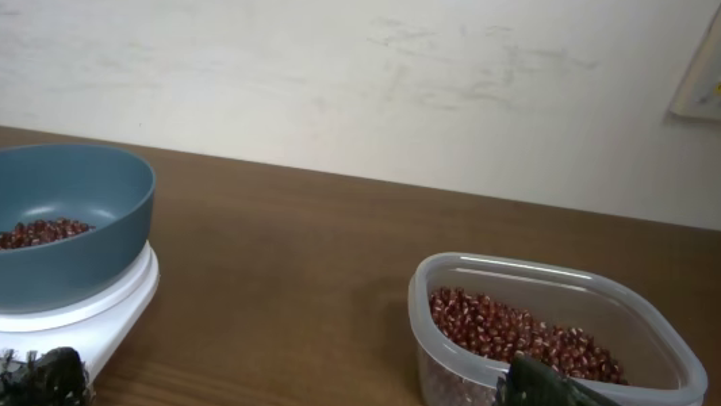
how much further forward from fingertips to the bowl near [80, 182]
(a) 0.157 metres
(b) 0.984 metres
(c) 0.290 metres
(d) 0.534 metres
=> (c) 0.290 metres
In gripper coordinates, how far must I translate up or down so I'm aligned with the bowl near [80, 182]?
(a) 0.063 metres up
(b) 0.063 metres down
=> (b) 0.063 metres down
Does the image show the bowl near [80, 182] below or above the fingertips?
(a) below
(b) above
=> (b) above
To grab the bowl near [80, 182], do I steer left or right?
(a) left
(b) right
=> (a) left
